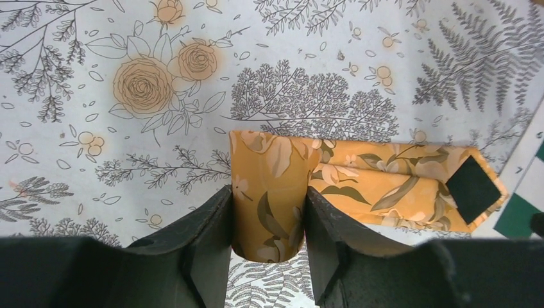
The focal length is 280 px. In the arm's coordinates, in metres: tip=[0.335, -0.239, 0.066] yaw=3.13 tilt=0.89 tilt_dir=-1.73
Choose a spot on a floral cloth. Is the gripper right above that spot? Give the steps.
Floral cloth: at (380, 179)
Where the gripper would land: (269, 191)
Gap right in the image ≈ 0.093 m
Gap up in the image ≈ 0.002 m
Image right, in the arm's axes = (cos(yaw), sin(yaw)) = (cos(3.13), sin(3.13)) = (-1.000, 0.012)
Image up, in the arm's axes = (-sin(yaw), cos(yaw)) = (-0.012, -1.000)
Move = gap right · image right + gap up · image up = 0.093 · (-1.000, 0.012) + 0.002 · (-0.012, -1.000) = (-0.093, -0.001) m
New position = tip + move = (0.335, -0.239) + (-0.093, -0.001) = (0.242, -0.240) m
Length of the move = √((-0.093)² + (-0.001)²) = 0.093 m
Lined up (within 0.02 m)? 0.093 ≥ 0.02, so no
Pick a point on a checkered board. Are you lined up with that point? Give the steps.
Checkered board: at (522, 174)
Where the gripper would land: (269, 191)
Gap right in the image ≈ 0.231 m
Gap up in the image ≈ 0.005 m
Image right, in the arm's axes = (cos(yaw), sin(yaw)) = (cos(3.13), sin(3.13)) = (-1.000, 0.012)
Image up, in the arm's axes = (-sin(yaw), cos(yaw)) = (-0.012, -1.000)
Move = gap right · image right + gap up · image up = 0.231 · (-1.000, 0.012) + 0.005 · (-0.012, -1.000) = (-0.231, -0.002) m
New position = tip + move = (0.335, -0.239) + (-0.231, -0.002) = (0.104, -0.241) m
Length of the move = √((-0.231)² + (-0.002)²) = 0.231 m
Lined up (within 0.02 m)? 0.231 ≥ 0.02, so no
